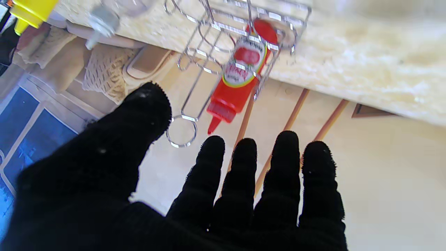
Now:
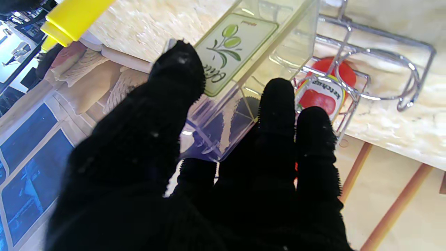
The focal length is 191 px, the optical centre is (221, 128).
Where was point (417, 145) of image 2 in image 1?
[332, 83]
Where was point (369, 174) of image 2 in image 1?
[305, 112]
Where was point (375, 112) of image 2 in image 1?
[299, 60]
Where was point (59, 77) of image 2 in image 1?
[28, 60]
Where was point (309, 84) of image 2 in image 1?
[241, 43]
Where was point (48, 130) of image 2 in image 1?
[32, 111]
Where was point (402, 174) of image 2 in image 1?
[328, 108]
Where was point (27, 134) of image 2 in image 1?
[11, 118]
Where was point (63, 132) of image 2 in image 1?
[48, 111]
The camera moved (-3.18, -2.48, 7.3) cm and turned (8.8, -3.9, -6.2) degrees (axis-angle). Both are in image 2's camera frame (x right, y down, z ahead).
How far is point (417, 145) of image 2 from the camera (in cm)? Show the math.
In image 1: (332, 83)
Lens distortion: too large to triangulate
Depth ≈ 22.2 cm
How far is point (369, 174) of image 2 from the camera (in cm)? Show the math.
In image 1: (305, 112)
Lens distortion: small
Corrected for the turn = (305, 112) rotated by (-8.8, 3.9, 6.2) degrees = (321, 152)
Disparity in x = 321 − 369 = -48 px
Pixels from centre = 321 − 221 = 100 px
Depth = (focal length × move right − pixels from centre × move ahead) ÷ disparity = (191 × (-3.18) − 100 × 7.3) ÷ (-48) = (-607.38 − 730) ÷ (-48) = -1337.38 ÷ (-48) = 27.9 cm
